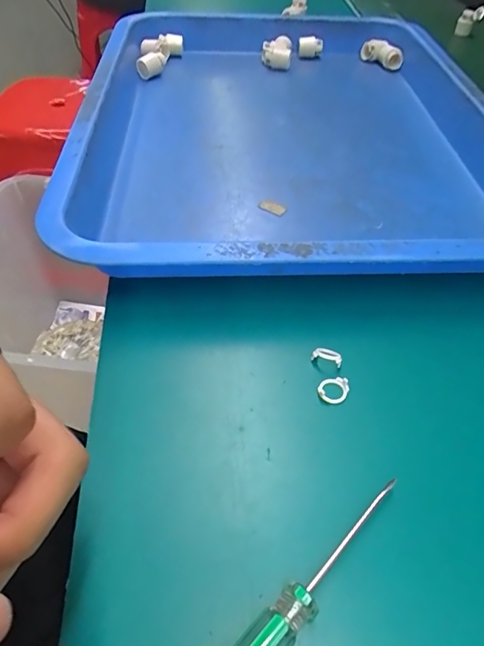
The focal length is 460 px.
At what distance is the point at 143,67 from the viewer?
48.3cm

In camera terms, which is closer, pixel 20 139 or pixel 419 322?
pixel 419 322

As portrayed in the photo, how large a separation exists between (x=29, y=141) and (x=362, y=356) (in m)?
1.054

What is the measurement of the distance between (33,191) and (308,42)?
0.707 m

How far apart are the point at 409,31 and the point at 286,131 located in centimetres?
17.8

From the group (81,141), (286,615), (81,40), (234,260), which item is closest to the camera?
(286,615)

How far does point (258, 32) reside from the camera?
527 millimetres

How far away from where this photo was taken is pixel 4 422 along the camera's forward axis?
0.131 m

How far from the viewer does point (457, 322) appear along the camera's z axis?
29.4cm

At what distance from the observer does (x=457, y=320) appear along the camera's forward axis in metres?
0.294

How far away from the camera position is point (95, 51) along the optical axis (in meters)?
1.946

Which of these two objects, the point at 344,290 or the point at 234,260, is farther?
the point at 344,290

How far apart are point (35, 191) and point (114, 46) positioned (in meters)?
0.626

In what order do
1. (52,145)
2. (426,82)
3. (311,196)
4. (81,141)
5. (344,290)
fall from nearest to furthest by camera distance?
(344,290) < (81,141) < (426,82) < (311,196) < (52,145)

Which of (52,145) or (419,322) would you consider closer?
(419,322)

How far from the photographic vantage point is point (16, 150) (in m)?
1.055

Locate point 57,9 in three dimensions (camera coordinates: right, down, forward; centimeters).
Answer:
(-74.1, -126.2, 184.0)

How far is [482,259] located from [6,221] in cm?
97.8

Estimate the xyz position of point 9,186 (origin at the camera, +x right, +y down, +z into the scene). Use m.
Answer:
(-0.508, -0.298, 0.998)

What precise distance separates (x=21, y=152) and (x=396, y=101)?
0.888 meters

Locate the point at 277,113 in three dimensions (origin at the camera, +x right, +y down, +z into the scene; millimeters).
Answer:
(45, -267, 584)

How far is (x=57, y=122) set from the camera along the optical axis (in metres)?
1.071

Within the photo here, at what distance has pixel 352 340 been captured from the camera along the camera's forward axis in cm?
30.3
